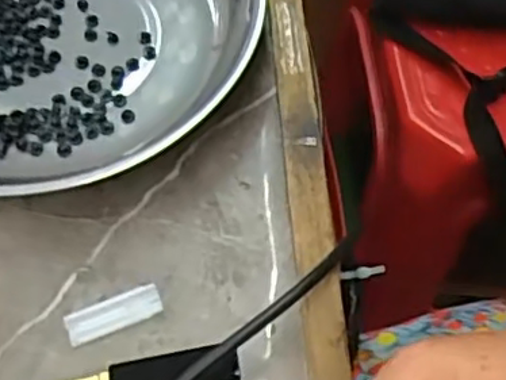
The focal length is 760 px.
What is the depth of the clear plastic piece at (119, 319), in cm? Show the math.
Endpoints: (66, 334), (160, 296)
True size ≈ 4.6 cm
Size in pixels = sqrt((160 - 66)^2 + (334 - 296)^2) = 101 px
Depth = focal length * true size / size in pixels = 760 * 4.6 / 101 = 34.6 cm
